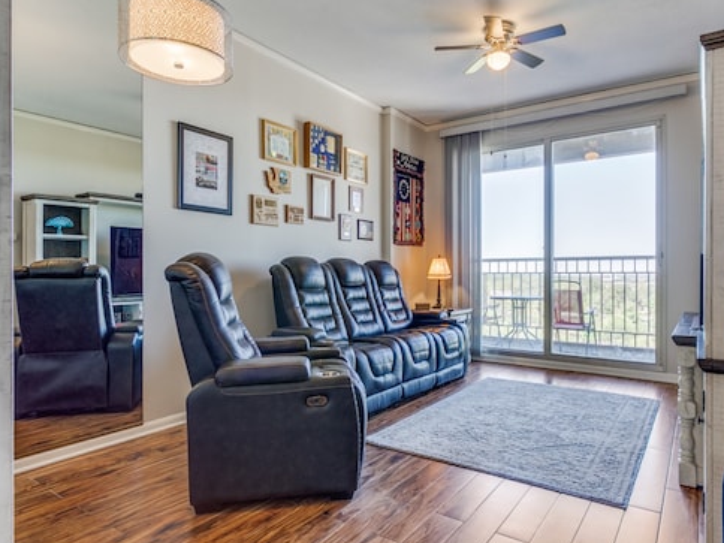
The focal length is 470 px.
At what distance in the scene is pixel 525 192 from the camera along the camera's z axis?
5381mm

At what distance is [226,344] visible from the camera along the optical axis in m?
2.26

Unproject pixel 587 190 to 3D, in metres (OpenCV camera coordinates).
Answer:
(2.47, -0.88, 4.98)

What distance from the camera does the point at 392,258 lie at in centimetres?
541

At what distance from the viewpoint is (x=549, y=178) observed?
5132mm

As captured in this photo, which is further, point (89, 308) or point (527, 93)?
point (527, 93)

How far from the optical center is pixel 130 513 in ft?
6.88

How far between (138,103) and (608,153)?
4422mm

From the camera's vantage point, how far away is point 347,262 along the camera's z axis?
174 inches

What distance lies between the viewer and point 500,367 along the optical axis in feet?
16.8

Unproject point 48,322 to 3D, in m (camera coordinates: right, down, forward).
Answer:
(-1.77, 0.29, 2.77)

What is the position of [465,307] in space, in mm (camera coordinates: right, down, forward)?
(1278, 439, 5630)

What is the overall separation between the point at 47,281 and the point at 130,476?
3.87ft

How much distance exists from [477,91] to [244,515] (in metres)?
4.34

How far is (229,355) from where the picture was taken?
2249 mm

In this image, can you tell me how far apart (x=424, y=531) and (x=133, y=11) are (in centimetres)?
241

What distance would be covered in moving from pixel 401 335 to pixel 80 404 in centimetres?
232

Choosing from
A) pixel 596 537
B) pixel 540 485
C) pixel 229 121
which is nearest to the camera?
pixel 596 537

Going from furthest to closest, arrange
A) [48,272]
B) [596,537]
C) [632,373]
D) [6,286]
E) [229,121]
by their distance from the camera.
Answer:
[632,373] > [229,121] > [48,272] > [596,537] > [6,286]

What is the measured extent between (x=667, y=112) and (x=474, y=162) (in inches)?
79.9

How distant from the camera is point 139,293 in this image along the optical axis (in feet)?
10.2

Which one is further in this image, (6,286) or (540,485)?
(540,485)

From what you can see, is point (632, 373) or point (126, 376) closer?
point (126, 376)
